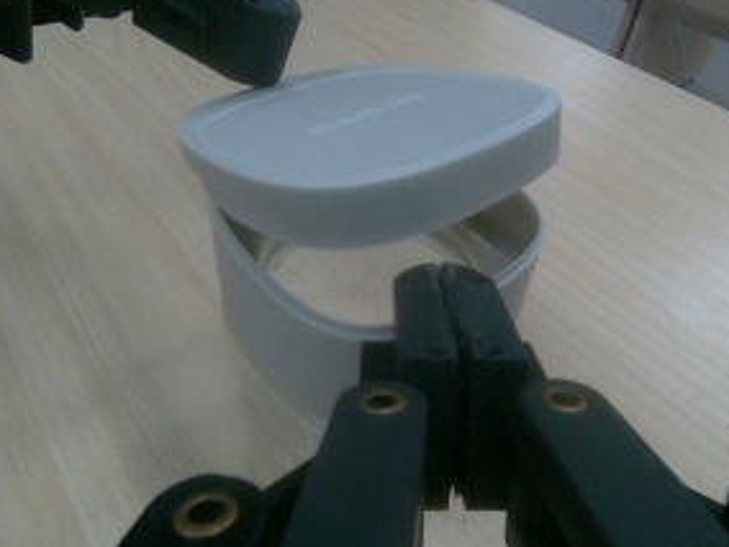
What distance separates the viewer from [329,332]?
0.10 meters

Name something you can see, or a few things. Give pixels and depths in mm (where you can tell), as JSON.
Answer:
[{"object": "white container", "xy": [358, 306], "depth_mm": 253}, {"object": "white lid", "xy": [368, 152]}]

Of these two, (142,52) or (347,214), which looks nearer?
(347,214)

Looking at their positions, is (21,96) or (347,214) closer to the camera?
(347,214)

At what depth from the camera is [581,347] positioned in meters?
0.24

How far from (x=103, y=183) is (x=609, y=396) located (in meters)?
0.27

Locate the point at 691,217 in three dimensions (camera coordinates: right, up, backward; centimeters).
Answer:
(19.2, 3.3, -31.8)

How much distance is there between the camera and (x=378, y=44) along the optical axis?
1.493 feet

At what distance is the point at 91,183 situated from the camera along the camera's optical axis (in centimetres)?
30.4

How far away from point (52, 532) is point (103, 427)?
37mm

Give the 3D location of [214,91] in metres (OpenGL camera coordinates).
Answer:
(-0.101, 0.124, -0.382)

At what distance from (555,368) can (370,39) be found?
333mm

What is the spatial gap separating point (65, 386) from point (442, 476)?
18.7 centimetres

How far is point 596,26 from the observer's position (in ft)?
6.63

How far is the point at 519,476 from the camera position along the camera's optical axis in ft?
0.23

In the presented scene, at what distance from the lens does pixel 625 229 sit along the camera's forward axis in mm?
305

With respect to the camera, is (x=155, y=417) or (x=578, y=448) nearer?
(x=578, y=448)

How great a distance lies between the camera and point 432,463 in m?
0.08
